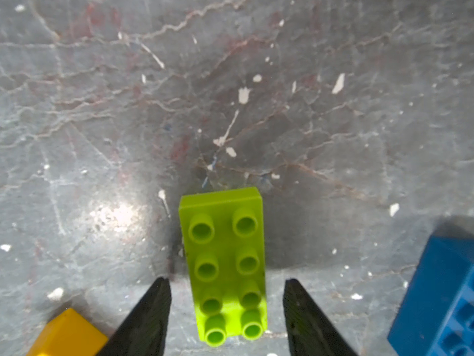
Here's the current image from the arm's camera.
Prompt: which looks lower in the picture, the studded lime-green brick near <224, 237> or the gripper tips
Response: the gripper tips

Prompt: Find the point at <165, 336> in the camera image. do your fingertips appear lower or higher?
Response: higher

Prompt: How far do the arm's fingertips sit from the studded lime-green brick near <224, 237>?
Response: 28 millimetres

